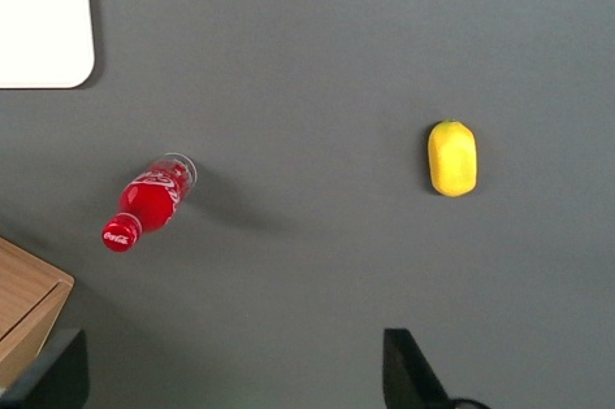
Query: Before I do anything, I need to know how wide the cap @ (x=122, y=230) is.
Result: about 2.6 cm
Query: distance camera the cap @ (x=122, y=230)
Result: about 41.0 cm
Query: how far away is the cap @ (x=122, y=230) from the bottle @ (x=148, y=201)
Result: about 5.3 cm
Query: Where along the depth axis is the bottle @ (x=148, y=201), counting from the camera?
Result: about 45.8 cm
